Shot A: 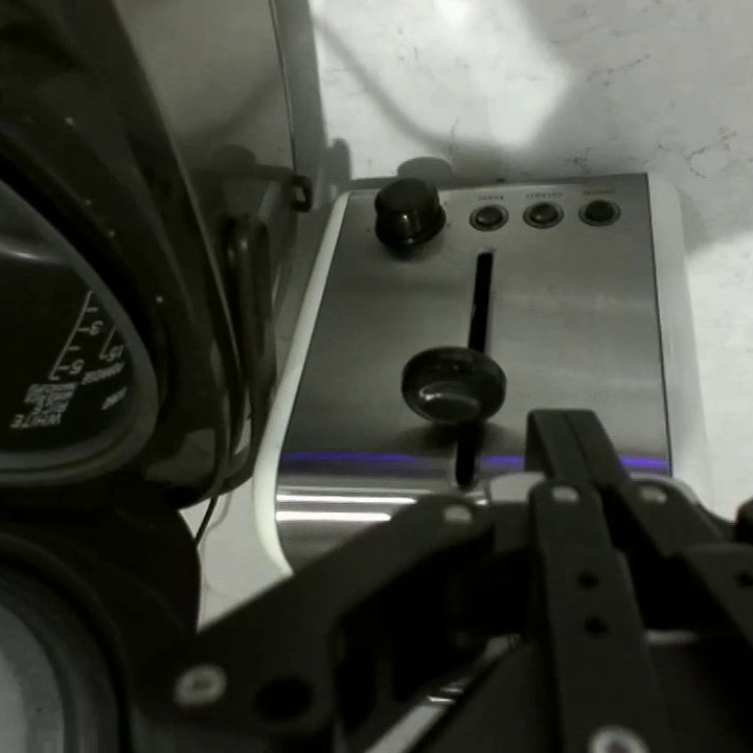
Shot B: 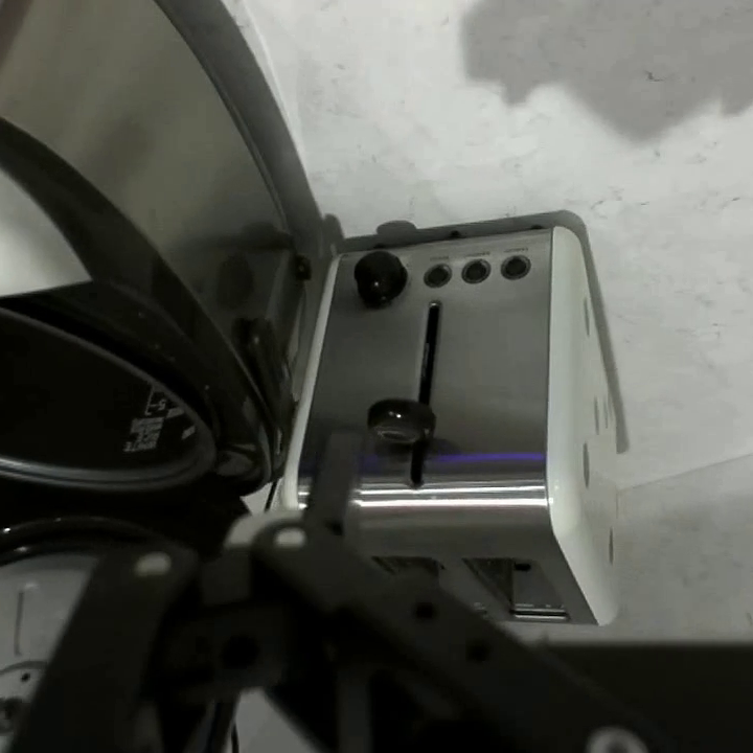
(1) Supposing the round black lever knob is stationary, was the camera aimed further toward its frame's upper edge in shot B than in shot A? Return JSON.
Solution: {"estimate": "no"}
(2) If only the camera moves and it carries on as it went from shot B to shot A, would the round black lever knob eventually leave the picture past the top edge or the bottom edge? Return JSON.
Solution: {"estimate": "the bottom edge"}
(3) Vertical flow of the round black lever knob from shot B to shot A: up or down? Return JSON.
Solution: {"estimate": "down"}
